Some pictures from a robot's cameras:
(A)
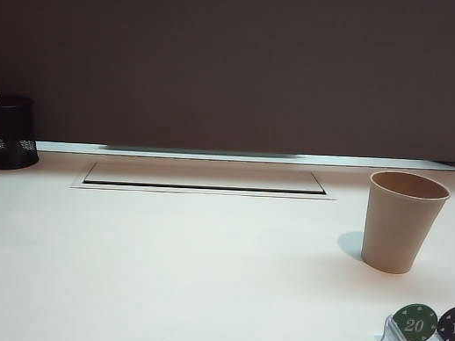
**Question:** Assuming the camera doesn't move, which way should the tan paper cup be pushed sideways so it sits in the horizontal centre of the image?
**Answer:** left

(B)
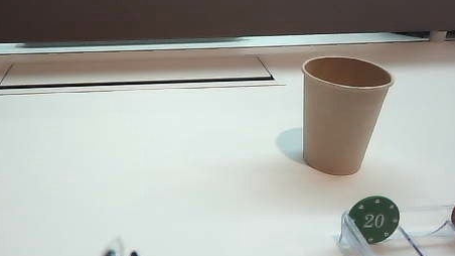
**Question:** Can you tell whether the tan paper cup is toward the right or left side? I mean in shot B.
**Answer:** right

